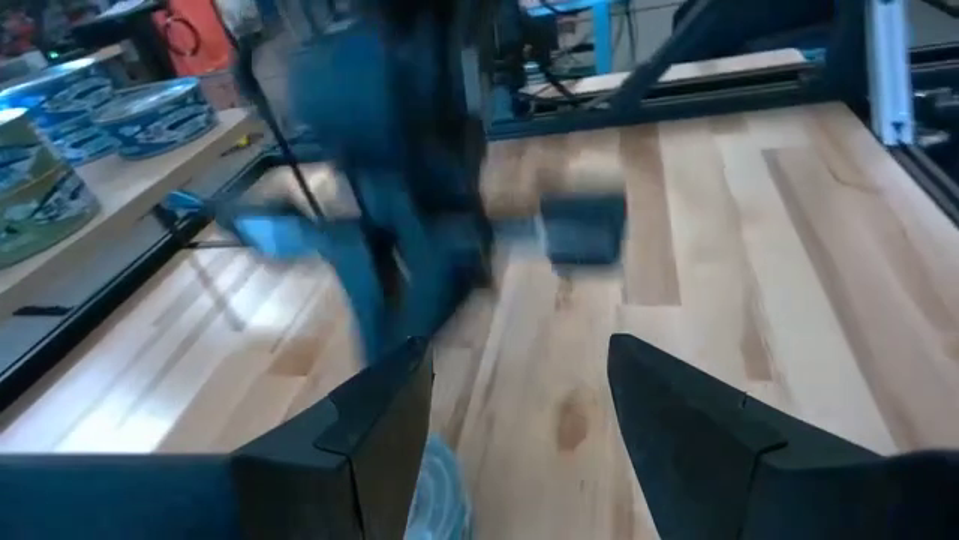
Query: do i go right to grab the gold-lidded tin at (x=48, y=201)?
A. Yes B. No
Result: B
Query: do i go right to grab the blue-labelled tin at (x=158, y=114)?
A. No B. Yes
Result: A
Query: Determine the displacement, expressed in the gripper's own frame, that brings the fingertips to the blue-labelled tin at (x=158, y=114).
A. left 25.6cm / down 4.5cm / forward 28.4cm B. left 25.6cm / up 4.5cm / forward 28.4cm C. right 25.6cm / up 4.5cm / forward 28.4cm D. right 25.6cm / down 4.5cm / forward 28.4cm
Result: B
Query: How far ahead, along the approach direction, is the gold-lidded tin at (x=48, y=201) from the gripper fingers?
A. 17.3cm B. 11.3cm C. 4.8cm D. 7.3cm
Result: A
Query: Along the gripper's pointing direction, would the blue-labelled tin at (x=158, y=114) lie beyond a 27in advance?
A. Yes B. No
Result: B
